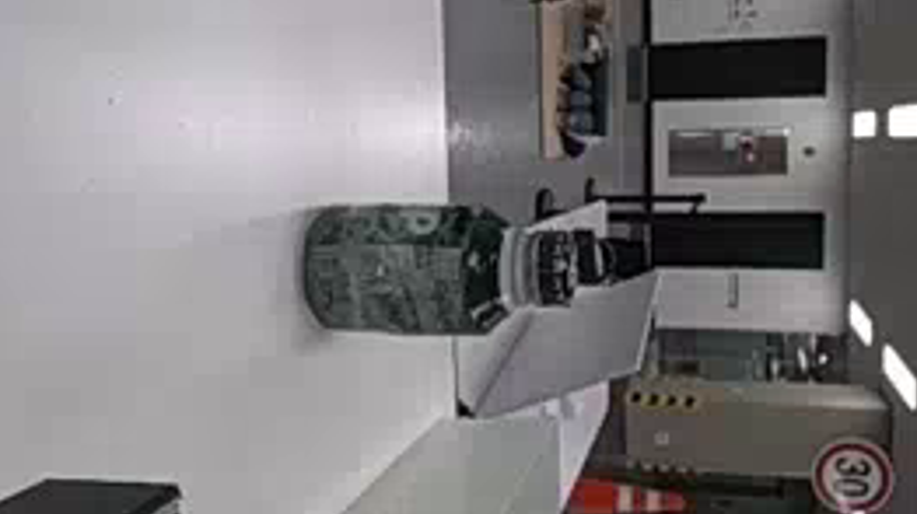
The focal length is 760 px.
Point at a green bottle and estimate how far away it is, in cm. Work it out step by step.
Pixel: (414, 267)
Opposite edges: (306, 270), (575, 270)
Apparent size = 575 - 306 = 269 px
Real size ≈ 13.3 cm
Depth = focal length · real size / apparent size = 760 · 13.3 / 269 = 37.6 cm
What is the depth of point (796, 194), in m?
9.465
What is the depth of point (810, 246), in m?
9.445
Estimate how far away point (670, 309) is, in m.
9.852
